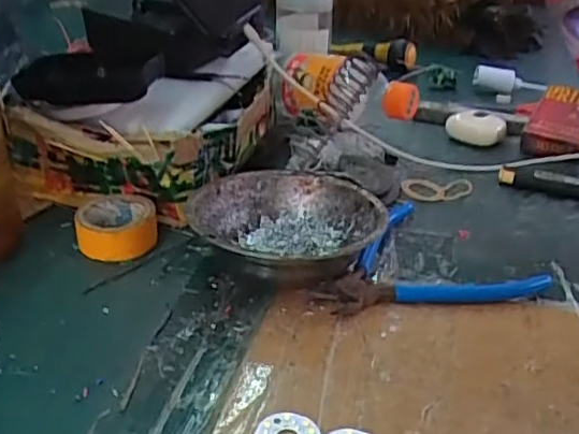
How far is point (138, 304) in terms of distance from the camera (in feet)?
1.320

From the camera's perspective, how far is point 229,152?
49.8 centimetres

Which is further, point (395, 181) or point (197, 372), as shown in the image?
point (395, 181)

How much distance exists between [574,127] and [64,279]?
468mm

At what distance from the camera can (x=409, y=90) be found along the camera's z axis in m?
0.566

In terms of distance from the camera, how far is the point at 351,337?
0.376 meters

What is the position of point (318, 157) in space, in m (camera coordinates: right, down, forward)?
(0.024, -0.049, 0.540)

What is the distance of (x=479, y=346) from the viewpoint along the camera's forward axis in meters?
0.375

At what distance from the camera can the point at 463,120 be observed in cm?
64.0

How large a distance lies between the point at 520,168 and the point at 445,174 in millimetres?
65

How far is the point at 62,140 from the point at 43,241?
0.242 feet

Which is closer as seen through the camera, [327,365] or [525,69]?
[327,365]

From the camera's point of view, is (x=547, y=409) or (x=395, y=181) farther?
(x=395, y=181)

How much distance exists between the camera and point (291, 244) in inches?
17.56

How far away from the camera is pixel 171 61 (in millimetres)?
530

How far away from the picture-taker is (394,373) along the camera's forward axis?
35.2 cm

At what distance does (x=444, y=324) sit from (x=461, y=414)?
0.072 metres

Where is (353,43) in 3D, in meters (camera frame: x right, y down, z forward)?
(0.084, -0.227, 0.865)

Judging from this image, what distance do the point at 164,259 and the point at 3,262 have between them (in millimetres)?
106

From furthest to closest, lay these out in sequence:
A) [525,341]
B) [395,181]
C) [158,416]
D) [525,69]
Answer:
[525,69], [395,181], [525,341], [158,416]

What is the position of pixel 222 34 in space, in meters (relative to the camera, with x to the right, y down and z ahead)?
(-0.052, -0.143, 0.523)

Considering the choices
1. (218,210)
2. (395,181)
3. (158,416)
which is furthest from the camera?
(395,181)

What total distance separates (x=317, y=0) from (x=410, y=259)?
1.187 ft
